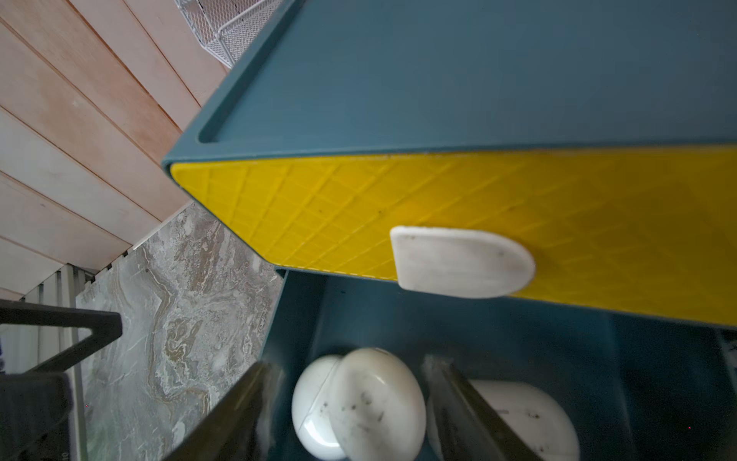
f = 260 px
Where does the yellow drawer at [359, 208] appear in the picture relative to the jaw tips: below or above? Above.
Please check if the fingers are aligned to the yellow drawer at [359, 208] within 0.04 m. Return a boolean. False
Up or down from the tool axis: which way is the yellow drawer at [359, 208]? Up.
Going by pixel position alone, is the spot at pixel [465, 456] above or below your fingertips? Below.
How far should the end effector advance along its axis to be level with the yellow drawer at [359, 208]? 7 mm.
